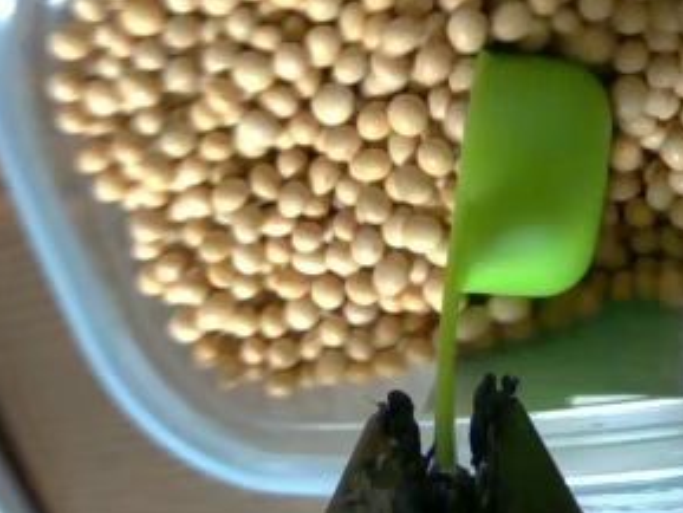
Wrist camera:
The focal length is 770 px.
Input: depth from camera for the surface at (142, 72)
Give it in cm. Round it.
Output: About 14 centimetres
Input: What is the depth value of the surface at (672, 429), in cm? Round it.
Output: About 12 centimetres
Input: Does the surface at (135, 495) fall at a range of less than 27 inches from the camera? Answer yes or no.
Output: Yes
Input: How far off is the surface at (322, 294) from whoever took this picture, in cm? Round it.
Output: About 15 centimetres
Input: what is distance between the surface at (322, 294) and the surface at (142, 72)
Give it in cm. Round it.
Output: About 5 centimetres
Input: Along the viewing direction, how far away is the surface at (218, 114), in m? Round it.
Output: About 0.14 metres
